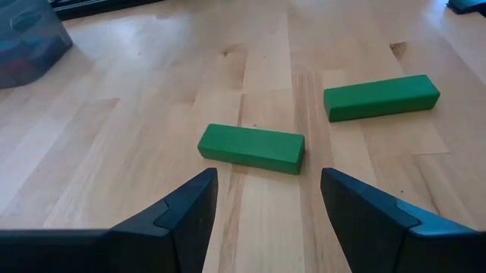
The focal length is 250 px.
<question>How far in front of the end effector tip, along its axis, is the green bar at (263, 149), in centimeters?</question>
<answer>Around 5.9 cm.</answer>
